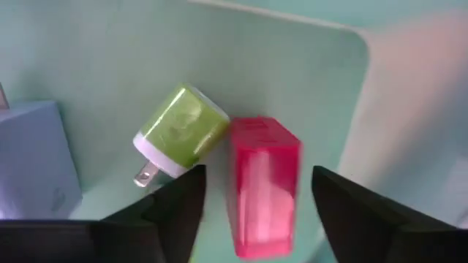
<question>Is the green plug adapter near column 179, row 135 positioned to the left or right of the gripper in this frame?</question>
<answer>left</answer>
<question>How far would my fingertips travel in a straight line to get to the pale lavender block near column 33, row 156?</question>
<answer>4 inches</answer>
